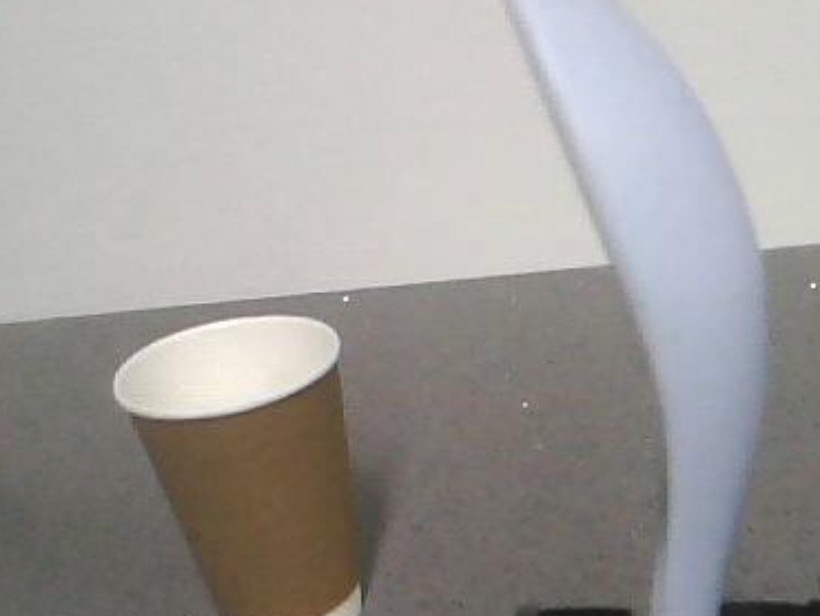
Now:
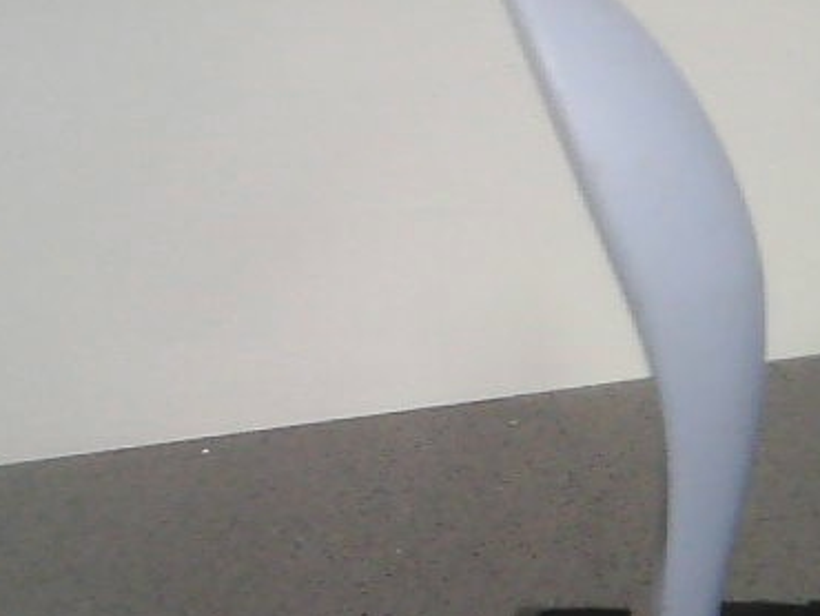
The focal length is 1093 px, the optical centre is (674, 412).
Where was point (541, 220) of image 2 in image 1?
hidden
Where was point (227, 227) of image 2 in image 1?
[365, 121]
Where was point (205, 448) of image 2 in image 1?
[341, 298]
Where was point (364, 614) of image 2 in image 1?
[467, 393]
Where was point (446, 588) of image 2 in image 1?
[526, 379]
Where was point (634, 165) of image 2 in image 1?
moved
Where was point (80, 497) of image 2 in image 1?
hidden
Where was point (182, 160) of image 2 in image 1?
[335, 67]
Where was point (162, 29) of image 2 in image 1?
out of view
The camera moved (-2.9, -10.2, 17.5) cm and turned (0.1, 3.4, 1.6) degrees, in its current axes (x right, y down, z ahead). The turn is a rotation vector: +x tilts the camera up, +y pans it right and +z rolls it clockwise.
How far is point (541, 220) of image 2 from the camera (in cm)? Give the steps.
Same point in image 1: hidden, so can't triangulate
Depth by eye ~ 65.7 cm
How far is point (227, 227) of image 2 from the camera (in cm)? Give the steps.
Same point in image 1: (365, 121)
Lens distortion: small
Without the rotation = (365, 121) rotated by (-0.1, -3.4, -1.6) degrees = (286, 127)
Parallax in y = 127 - 227 = -100 px
Pixels from centre = 127 - 412 = -285 px
Depth = (focal length * move down - pixels from centre * move ahead) / parallax = (1093 * (-10.2) - (-285) * 17.5) / (-100) = (-11148.6 - (-4987.5)) / (-100) = -6161.1 / (-100) = 61.6 cm
